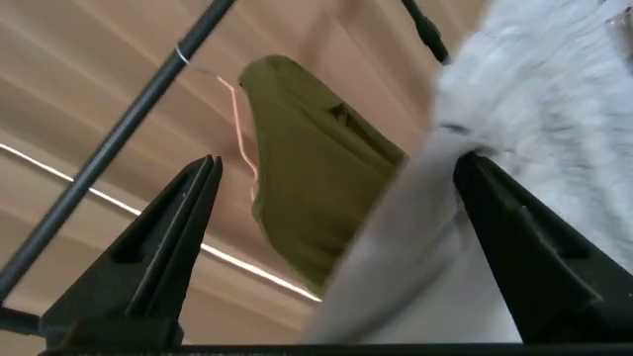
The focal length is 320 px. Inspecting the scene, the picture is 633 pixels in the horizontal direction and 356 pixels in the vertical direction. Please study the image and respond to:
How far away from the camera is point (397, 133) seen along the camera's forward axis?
0.856 meters

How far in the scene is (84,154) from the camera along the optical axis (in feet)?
1.617

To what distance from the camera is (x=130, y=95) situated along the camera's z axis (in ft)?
1.663
